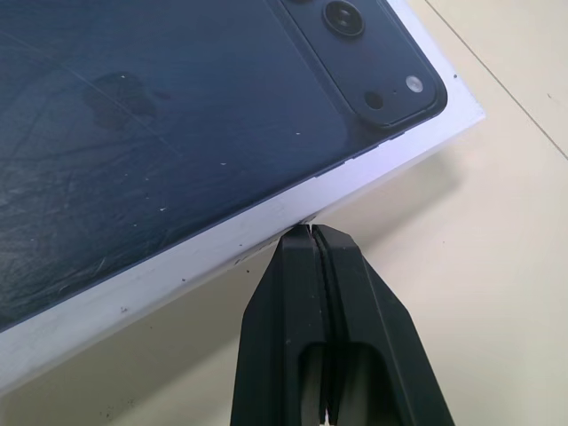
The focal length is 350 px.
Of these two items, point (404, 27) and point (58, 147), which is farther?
point (404, 27)

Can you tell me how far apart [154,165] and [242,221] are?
1.01 inches

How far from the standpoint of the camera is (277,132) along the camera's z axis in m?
0.099

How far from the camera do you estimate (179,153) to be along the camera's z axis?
0.290ft

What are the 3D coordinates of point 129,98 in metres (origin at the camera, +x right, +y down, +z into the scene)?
(-0.039, -0.030, 0.090)

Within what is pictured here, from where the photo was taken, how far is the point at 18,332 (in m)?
0.070

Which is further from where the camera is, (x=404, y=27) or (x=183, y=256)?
(x=404, y=27)

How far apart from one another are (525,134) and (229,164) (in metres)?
0.195

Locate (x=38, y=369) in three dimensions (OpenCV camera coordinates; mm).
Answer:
(-48, 31, 69)

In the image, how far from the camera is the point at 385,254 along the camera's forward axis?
0.143 metres

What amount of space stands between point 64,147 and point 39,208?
15mm

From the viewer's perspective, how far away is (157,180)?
0.085 metres

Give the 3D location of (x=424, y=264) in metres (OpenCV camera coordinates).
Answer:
(0.061, 0.022, 0.146)

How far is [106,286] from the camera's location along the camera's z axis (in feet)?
0.247

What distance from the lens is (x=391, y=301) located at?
6.8 cm

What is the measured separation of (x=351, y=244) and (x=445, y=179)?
11.4 cm

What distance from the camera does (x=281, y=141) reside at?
0.098 metres

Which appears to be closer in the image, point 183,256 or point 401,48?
point 183,256

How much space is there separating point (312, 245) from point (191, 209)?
0.031 metres

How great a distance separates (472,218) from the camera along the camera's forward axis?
16.6cm
